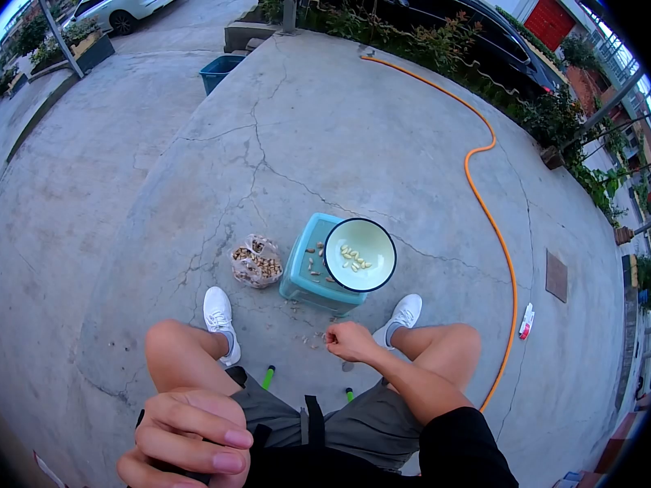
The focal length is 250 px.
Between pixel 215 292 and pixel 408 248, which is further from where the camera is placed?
pixel 408 248

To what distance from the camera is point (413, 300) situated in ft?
3.130

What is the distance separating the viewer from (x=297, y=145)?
113.4 centimetres

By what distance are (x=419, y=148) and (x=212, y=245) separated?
1163mm

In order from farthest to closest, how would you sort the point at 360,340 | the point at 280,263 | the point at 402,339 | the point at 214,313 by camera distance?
the point at 280,263, the point at 214,313, the point at 402,339, the point at 360,340

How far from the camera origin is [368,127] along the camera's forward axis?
1239mm

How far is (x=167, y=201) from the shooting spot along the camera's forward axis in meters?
0.960

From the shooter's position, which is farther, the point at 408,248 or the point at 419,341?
the point at 408,248

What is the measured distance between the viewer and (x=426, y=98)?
1.442 m

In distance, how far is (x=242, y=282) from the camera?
0.897m

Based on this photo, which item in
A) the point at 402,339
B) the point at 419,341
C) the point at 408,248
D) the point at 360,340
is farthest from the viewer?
the point at 408,248

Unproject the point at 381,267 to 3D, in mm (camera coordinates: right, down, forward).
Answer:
(150, 62, 654)

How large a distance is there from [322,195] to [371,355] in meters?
0.759

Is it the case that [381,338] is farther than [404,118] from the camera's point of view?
No

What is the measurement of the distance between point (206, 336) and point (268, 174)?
76.5 centimetres

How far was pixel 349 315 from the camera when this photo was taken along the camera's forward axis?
94.4 centimetres

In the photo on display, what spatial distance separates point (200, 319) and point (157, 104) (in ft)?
7.372

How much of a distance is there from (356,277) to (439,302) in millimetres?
622

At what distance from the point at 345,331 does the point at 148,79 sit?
11.209 ft

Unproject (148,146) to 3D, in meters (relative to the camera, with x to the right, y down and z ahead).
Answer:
(-1.443, -0.820, 1.569)

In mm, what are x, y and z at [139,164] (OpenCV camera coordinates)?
(-1433, -628, 1479)

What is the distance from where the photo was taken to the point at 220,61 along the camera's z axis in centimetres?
159.0

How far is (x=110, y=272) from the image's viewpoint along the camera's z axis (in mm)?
835
